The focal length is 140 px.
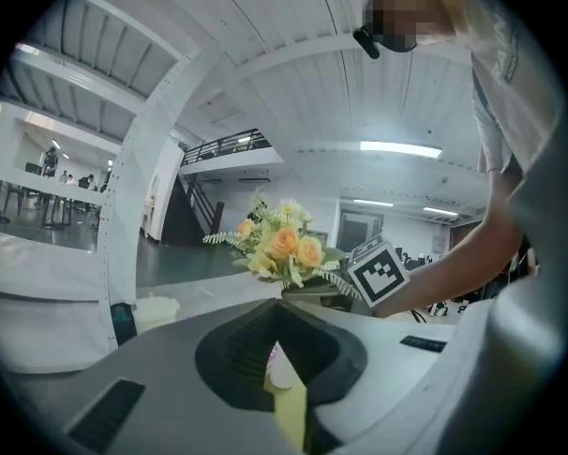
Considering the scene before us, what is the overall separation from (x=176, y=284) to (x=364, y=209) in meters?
6.695

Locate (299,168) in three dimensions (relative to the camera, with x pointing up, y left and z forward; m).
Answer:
(1.516, -0.401, 3.457)

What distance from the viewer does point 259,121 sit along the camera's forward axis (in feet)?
6.243

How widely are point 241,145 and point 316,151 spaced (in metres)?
2.837

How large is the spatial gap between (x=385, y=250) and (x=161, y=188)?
12.539ft

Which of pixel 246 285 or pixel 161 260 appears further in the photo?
pixel 246 285

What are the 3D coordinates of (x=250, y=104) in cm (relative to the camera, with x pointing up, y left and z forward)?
(176.9, 46.7, 161.6)

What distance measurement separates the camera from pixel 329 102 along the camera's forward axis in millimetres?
1529

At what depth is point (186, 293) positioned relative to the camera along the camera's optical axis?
135.1 centimetres

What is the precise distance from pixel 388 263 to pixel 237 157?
14.506ft

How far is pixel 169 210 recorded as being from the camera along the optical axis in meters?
2.533

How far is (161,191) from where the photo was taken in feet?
8.141

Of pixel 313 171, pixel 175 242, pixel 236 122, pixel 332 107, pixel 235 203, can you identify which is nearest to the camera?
pixel 332 107

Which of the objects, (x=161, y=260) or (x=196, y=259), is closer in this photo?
(x=161, y=260)

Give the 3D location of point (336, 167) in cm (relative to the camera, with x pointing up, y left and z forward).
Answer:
(147.3, -130.7, 321.4)

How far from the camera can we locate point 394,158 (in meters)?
2.232

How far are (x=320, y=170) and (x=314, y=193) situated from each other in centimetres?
71.8

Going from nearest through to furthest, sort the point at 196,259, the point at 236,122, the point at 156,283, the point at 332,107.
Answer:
the point at 156,283 → the point at 332,107 → the point at 196,259 → the point at 236,122

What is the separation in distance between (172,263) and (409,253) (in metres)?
7.347

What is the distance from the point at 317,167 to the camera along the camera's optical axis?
11.289 feet

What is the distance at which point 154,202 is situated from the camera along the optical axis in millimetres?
2565

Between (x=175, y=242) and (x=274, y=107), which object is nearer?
(x=274, y=107)

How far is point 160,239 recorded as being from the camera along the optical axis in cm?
242.5
